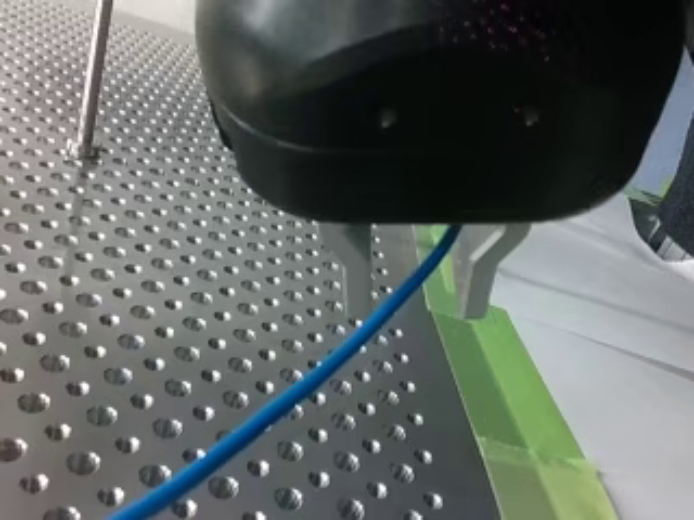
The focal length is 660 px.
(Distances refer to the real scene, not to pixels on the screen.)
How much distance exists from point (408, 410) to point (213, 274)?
11.0cm

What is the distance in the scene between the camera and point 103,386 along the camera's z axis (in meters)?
0.22

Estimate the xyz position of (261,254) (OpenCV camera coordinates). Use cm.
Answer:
(-4.3, -0.3, 33.2)

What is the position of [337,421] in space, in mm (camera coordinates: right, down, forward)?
(-4, 60, 242)

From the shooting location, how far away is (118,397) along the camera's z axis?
0.704ft

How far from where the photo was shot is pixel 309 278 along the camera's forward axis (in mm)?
326

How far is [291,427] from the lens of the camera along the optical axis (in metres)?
0.23

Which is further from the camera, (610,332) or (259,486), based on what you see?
(610,332)

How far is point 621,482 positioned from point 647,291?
0.931 feet

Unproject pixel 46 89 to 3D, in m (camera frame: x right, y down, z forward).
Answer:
(-0.194, -0.110, 0.436)

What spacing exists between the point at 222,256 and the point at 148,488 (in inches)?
5.77

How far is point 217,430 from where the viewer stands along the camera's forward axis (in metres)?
0.22

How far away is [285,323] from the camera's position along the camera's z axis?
0.928 feet

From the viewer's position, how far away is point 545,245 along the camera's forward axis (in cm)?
51.4

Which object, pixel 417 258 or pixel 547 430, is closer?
pixel 547 430

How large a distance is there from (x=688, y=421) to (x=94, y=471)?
282mm

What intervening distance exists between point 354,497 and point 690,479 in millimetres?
164

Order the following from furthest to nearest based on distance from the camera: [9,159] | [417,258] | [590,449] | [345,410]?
[417,258]
[9,159]
[590,449]
[345,410]

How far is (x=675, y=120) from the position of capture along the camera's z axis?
3.219 feet

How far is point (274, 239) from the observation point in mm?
351

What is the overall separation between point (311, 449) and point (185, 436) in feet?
0.14

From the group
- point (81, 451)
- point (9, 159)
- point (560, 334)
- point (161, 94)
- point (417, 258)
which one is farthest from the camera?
point (161, 94)

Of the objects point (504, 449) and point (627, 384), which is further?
point (627, 384)
